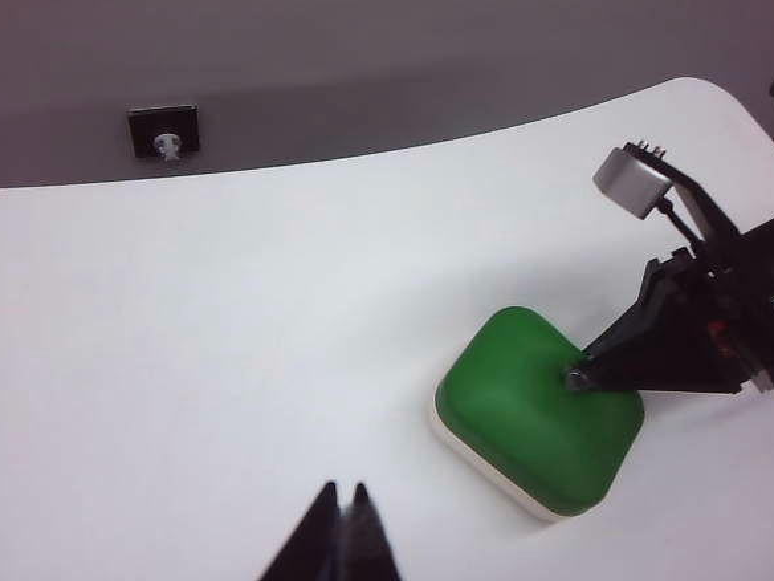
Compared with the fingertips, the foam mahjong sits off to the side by 0.08 meters right.
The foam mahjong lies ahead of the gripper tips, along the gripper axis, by 0.18 meters.
